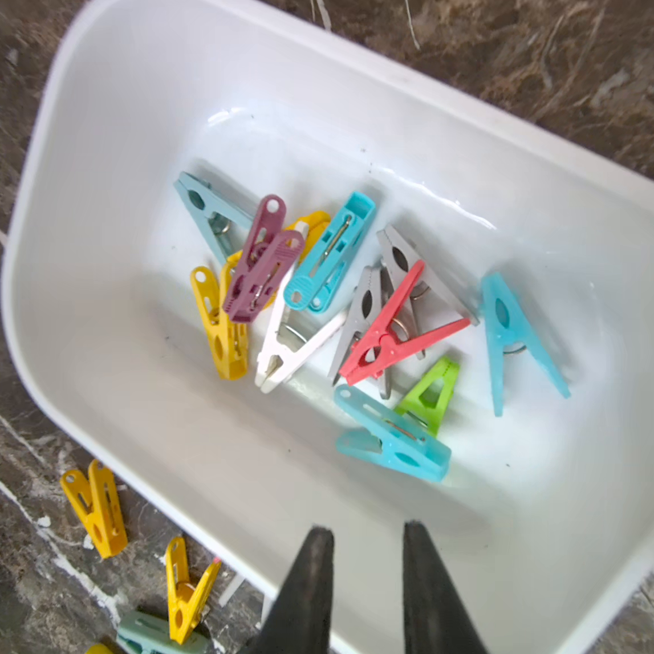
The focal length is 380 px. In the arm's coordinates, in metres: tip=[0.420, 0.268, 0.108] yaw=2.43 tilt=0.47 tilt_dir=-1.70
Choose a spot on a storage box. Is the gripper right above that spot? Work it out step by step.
Storage box: at (560, 511)
Going straight down, the gripper lands at: (410, 449)
Error right in the picture ≈ 0.058 m
Error up in the picture ≈ -0.018 m
Picture right, in the arm's axes = (cos(yaw), sin(yaw)) = (cos(2.43), sin(2.43)) = (-0.757, 0.653)
Picture up, in the arm's axes = (-sin(yaw), cos(yaw)) = (-0.653, -0.757)
Move = error right × picture right + error up × picture up = 0.058 × (-0.757, 0.653) + (-0.018) × (-0.653, -0.757) = (-0.032, 0.052) m
Target = tip + move = (0.420, 0.268) + (-0.032, 0.052) = (0.388, 0.320) m
Distance to move = √((-0.032)² + 0.052²) = 0.061 m
Lined up (within 0.02 m)? 0.061 ≥ 0.02, so no
